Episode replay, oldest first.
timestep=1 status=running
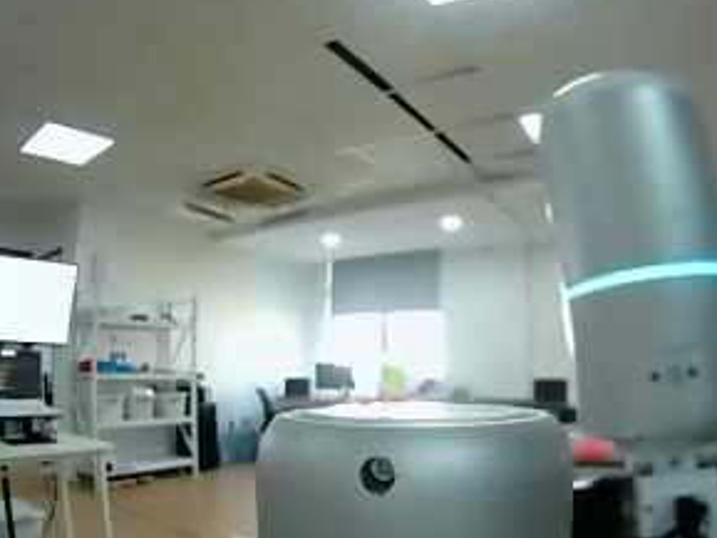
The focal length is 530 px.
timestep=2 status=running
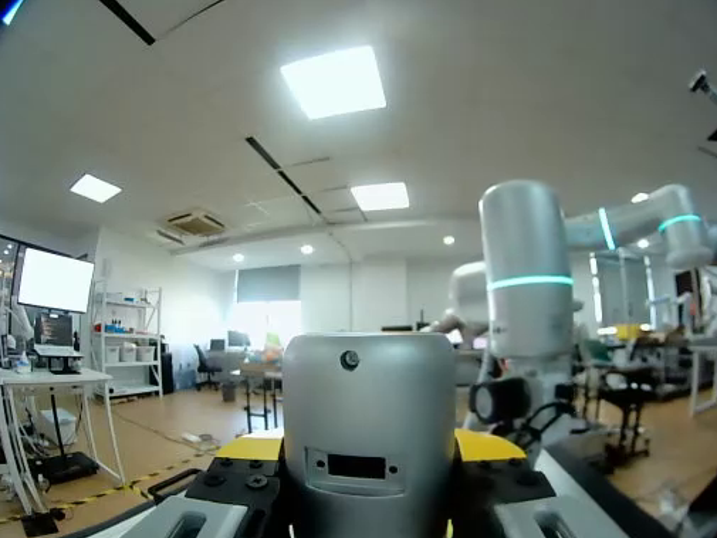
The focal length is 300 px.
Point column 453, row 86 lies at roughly six feet from the camera.
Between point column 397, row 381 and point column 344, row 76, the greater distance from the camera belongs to point column 344, row 76.
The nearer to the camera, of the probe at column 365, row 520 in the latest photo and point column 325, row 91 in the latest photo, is the probe at column 365, row 520 in the latest photo.
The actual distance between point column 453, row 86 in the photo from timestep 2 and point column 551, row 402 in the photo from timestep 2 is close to seven feet.
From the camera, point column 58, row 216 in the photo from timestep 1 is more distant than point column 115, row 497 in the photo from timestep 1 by four feet.
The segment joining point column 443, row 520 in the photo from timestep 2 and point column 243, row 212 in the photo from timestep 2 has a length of thirteen feet.
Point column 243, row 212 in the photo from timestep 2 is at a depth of twelve feet.
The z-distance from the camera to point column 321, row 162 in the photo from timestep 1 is thirteen feet.
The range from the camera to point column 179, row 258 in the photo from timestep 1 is seventeen feet.
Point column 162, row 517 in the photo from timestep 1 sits ten feet from the camera.
